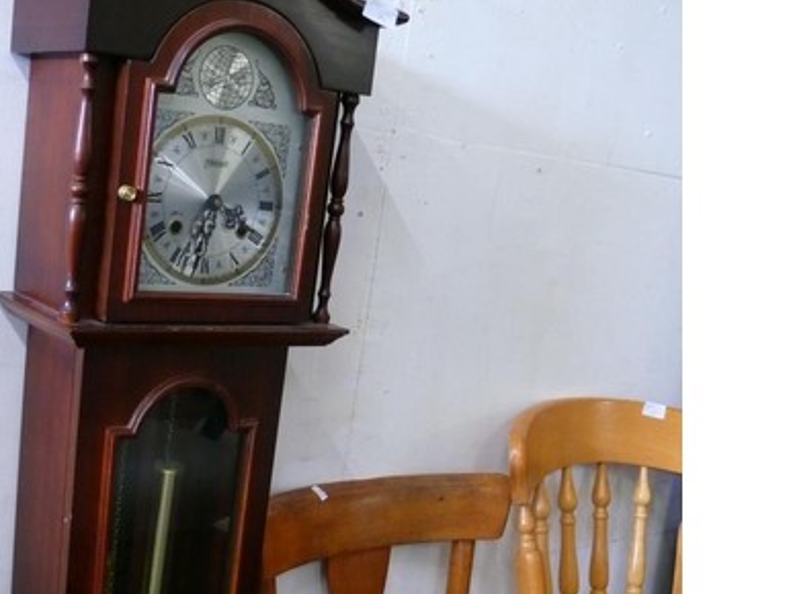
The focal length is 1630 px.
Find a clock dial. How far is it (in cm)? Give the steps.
Pixel: (226, 175)
Opposite edges: (212, 293), (242, 31)
Size in the image = sqrt((242 - 212)^2 + (293 - 31)^2) = 264 px
Actual size ≈ 27.3 cm
Distance = focal length * actual size / size in the image = 1630 * 27.3 / 264 = 168.6 cm
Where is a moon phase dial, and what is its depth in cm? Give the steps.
Pixel: (226, 76)
Opposite edges: (226, 44), (228, 109)
Size in the image = sqrt((228 - 226)^2 + (109 - 44)^2) = 65 px
Actual size ≈ 6.7 cm
Distance = focal length * actual size / size in the image = 1630 * 6.7 / 65 = 168.0 cm
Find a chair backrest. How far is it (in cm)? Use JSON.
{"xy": [361, 584], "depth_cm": 215.0}
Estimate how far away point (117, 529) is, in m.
1.796
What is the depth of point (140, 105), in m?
1.619
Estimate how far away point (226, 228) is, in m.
1.712
